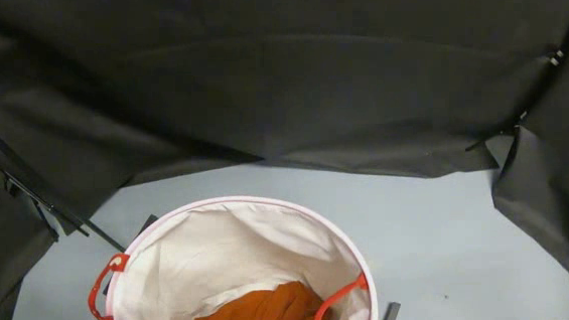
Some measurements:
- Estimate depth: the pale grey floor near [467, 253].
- From the viewpoint of this photo, the pale grey floor near [467, 253] is 98.8 cm away.
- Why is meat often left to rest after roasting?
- Resting lets the juices settle back through the meat so that it stays moist when cut.
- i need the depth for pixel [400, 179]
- Pixel [400, 179] appears at a camera distance of 116.4 cm.
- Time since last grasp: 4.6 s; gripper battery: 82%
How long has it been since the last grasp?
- It has been 4.6 s since the last grasp.
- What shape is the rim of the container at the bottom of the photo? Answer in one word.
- Round
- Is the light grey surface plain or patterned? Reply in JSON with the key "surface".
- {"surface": "plain"}
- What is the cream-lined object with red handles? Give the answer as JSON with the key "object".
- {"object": "fabric basket"}
